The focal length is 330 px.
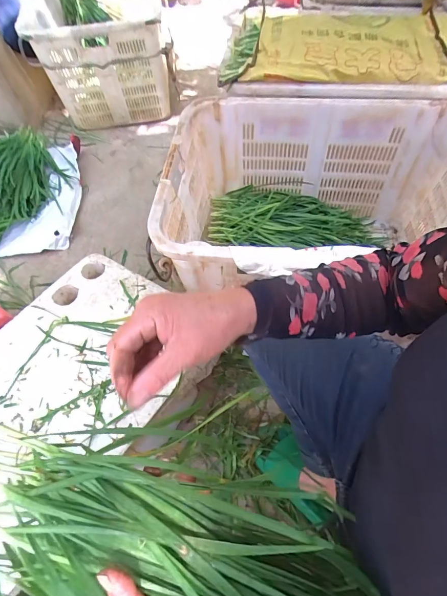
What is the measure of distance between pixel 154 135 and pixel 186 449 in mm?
1129

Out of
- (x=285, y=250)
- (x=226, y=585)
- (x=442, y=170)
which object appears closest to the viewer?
(x=226, y=585)

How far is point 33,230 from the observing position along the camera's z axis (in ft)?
3.42

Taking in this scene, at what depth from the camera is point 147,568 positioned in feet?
0.89

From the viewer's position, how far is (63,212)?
1.07 metres

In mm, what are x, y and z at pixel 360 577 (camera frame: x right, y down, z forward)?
(119, 243, 281)

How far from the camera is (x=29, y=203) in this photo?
43.11 inches

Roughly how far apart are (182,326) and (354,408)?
0.29 metres

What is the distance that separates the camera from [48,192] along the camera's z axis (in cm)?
113.0

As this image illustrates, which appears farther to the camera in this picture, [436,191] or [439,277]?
[436,191]

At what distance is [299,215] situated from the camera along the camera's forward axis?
96.4cm

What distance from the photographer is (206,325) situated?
0.877 ft

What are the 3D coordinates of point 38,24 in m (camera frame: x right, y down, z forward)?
(-0.589, -0.875, 1.104)

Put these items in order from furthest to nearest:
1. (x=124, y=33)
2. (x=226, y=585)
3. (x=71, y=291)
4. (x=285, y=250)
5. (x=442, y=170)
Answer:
1. (x=124, y=33)
2. (x=442, y=170)
3. (x=71, y=291)
4. (x=285, y=250)
5. (x=226, y=585)

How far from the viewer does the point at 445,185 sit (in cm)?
81.9

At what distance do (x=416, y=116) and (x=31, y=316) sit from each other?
0.96 meters

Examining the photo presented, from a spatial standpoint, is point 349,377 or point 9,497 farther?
point 349,377

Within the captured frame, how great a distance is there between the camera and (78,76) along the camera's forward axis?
1.14 metres

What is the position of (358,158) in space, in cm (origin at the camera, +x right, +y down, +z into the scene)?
(36.6, -37.6, 89.6)

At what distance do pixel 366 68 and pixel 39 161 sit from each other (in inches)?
41.45

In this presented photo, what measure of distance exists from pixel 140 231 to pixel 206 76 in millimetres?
836

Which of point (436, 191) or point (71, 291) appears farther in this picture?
point (436, 191)

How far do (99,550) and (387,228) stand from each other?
106.0cm
